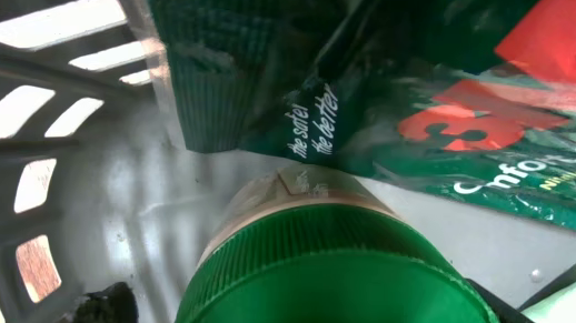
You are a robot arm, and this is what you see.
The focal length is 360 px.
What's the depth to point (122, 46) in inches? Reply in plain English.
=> The range from the camera to point (122, 46) is 3.1 inches.
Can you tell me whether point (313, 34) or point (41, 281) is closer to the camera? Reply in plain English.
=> Weighing point (313, 34) against point (41, 281) for camera distance, the nearer is point (313, 34).
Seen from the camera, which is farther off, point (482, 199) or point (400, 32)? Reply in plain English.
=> Of point (482, 199) and point (400, 32), the more distant from the viewpoint is point (482, 199).
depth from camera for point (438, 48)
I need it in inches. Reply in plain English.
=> Point (438, 48) has a depth from the camera of 2.5 inches.
